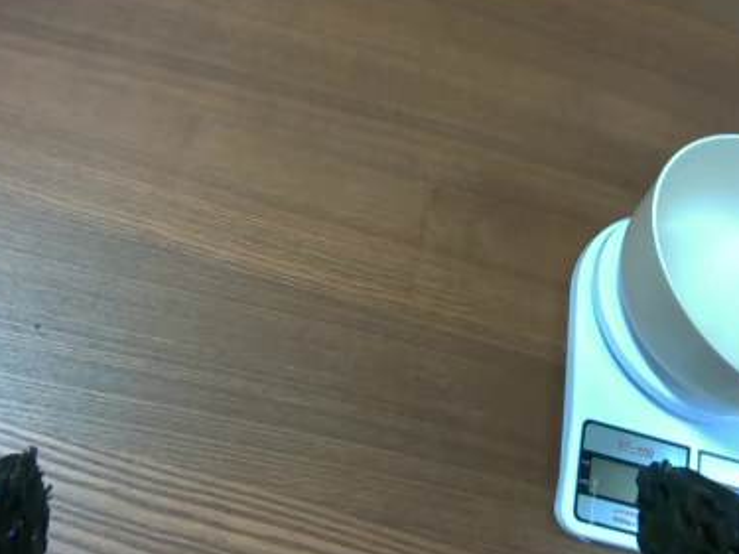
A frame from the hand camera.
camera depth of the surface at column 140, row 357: 343mm.
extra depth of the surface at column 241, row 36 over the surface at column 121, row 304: 105mm.
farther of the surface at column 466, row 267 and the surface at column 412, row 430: The surface at column 466, row 267.
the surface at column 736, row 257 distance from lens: 413mm.
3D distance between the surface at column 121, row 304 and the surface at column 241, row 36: 221mm.
